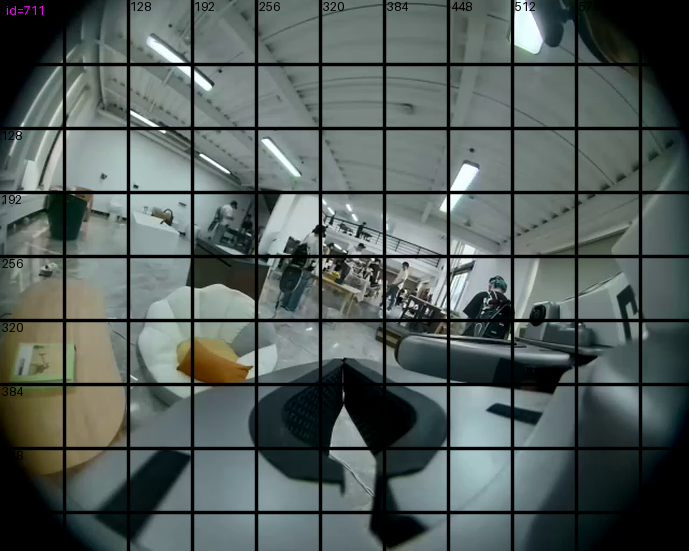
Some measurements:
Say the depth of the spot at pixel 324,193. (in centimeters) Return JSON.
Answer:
{"estimate_cm": 412}
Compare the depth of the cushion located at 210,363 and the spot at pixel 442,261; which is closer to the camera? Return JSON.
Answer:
{"estimate": "cushion located at 210,363"}
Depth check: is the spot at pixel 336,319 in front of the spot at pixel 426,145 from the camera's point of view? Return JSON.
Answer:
{"estimate": false}
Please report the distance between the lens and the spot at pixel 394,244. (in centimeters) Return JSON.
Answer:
{"estimate_cm": 471}
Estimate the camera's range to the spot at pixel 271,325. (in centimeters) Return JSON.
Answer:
{"estimate_cm": 114}
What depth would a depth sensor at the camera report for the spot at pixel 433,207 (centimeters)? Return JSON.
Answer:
{"estimate_cm": 298}
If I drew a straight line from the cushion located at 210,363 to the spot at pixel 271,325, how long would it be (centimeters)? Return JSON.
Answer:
{"estimate_cm": 52}
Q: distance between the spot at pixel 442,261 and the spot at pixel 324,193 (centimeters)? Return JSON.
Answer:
{"estimate_cm": 400}
